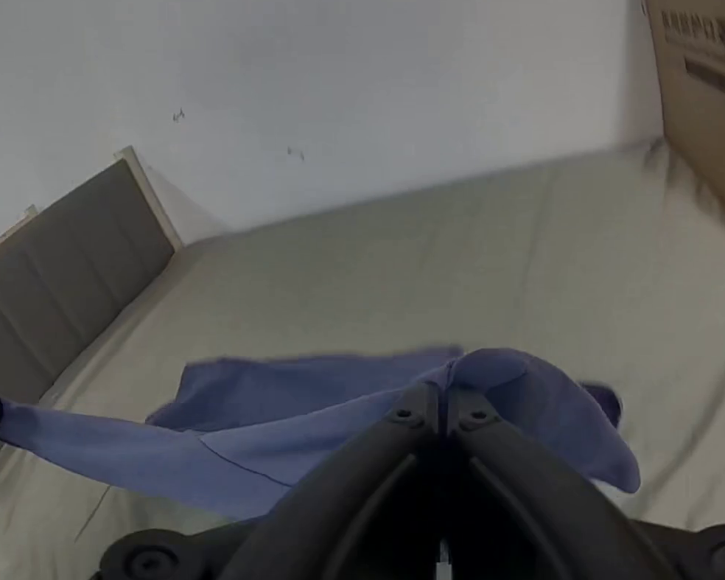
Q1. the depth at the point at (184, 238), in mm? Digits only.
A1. 1408

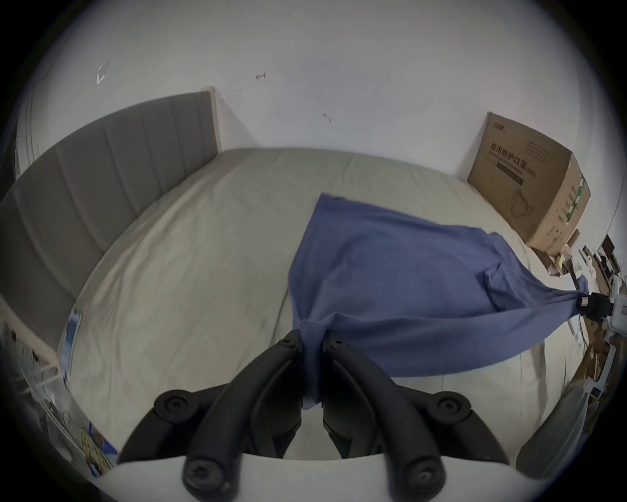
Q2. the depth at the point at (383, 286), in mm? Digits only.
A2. 259

